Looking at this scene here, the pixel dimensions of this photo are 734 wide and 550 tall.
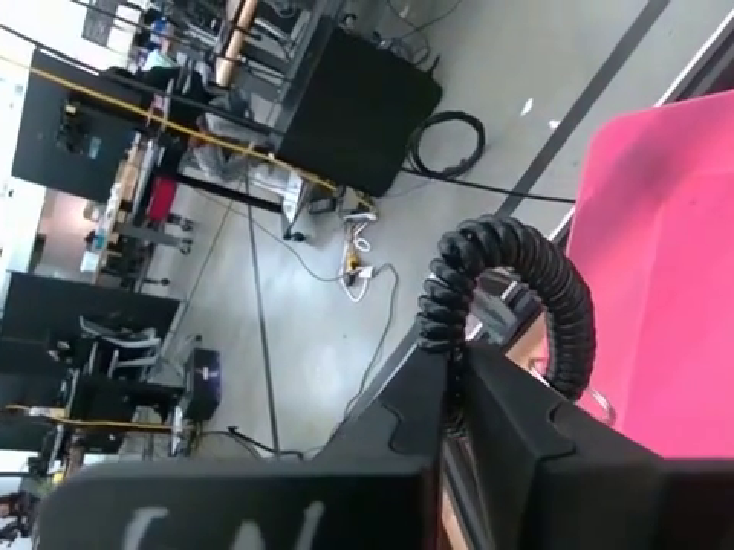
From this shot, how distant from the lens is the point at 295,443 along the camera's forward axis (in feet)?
8.47

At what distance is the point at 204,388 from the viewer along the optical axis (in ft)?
12.81

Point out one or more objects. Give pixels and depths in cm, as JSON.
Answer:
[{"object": "black spring keychain", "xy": [506, 298], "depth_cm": 35.7}]

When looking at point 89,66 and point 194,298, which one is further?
point 194,298

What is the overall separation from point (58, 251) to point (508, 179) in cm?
405.4

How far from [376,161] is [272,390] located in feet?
5.07

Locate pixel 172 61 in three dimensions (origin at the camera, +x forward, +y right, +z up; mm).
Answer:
(2749, -1037, 1143)

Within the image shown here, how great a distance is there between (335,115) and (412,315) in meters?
0.90

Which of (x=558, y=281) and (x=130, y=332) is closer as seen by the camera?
(x=558, y=281)

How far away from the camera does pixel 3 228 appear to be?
163.05 inches

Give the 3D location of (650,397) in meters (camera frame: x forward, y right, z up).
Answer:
(0.265, 0.160, -0.070)

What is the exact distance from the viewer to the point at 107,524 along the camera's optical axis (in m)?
0.04

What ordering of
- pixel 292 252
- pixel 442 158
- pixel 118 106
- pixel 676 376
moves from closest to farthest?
pixel 676 376, pixel 442 158, pixel 118 106, pixel 292 252

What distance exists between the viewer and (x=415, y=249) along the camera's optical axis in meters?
2.06

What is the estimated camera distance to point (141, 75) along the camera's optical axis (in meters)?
2.59

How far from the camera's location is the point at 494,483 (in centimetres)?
7.7

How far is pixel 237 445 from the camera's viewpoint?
2.47 meters

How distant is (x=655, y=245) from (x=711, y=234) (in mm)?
32
